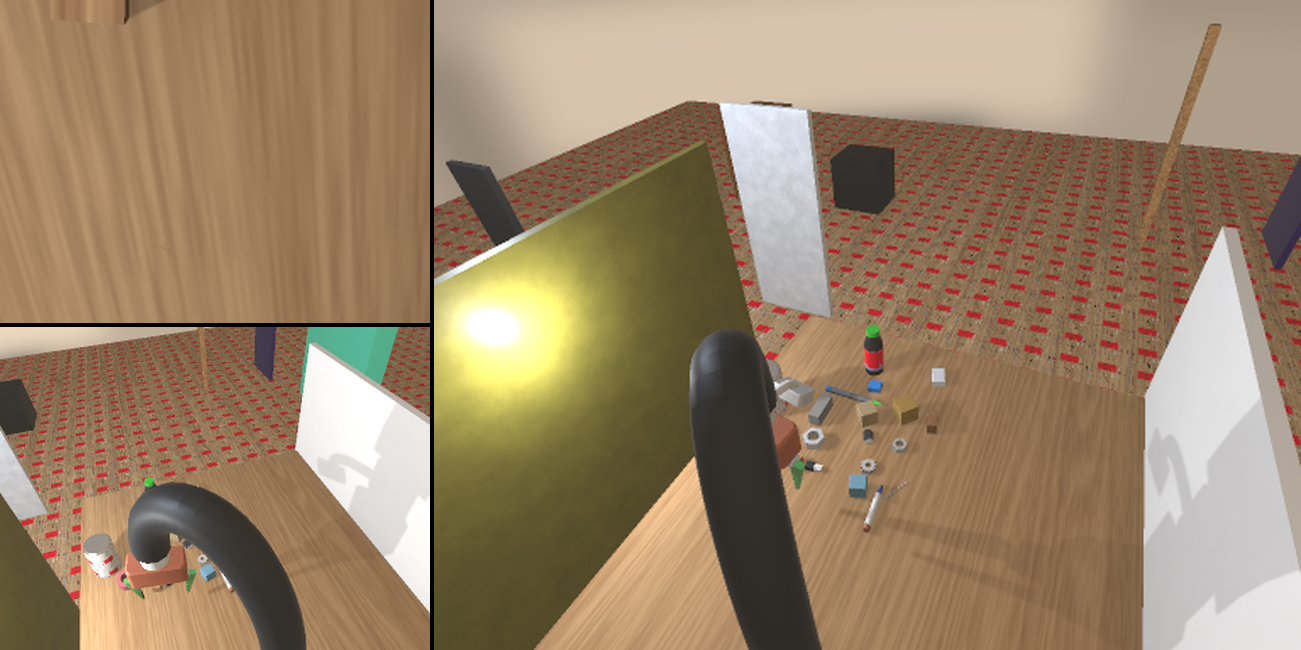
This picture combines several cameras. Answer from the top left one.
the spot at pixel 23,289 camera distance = 8.7 inches.
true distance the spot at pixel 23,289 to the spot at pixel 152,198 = 2.7 inches.
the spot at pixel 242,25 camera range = 7.6 inches.
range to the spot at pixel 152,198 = 8.3 inches.
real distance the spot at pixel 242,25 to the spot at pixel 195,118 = 1.4 inches.
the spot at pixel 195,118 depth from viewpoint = 8.0 inches.
